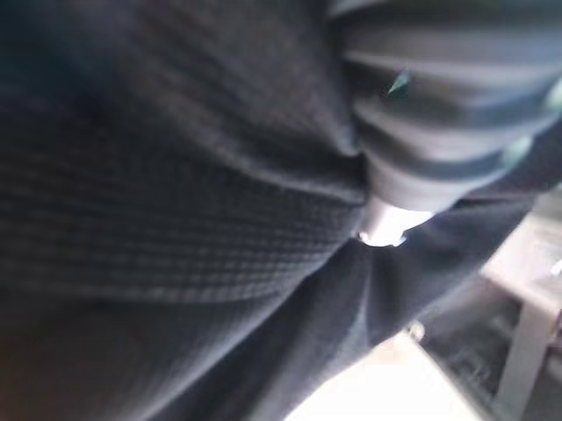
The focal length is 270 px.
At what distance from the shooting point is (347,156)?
75 millimetres

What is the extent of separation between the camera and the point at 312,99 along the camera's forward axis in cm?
6.3

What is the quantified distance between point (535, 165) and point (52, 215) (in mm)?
108

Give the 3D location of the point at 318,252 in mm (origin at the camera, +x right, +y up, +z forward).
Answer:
(9, -7, 75)

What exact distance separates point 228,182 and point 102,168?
0.02 meters

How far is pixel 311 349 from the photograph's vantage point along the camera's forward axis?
93 mm

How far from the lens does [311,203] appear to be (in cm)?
7.3

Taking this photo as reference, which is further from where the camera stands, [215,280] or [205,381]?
[205,381]

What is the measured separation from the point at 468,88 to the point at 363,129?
0.92 inches

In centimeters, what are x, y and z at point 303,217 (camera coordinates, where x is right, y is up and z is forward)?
(0.4, 0.3, 7.2)

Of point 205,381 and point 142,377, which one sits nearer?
point 142,377

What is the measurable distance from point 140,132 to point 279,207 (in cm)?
3.4

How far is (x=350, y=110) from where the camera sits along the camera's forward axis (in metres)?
0.07

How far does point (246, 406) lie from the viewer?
84 mm

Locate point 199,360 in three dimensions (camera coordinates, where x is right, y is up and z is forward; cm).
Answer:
(-2.0, -3.1, 6.2)

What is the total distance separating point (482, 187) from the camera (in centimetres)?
8.0

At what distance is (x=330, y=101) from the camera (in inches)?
2.56

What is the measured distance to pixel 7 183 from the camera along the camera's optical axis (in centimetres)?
4.4

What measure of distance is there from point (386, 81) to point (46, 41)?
2.62 inches
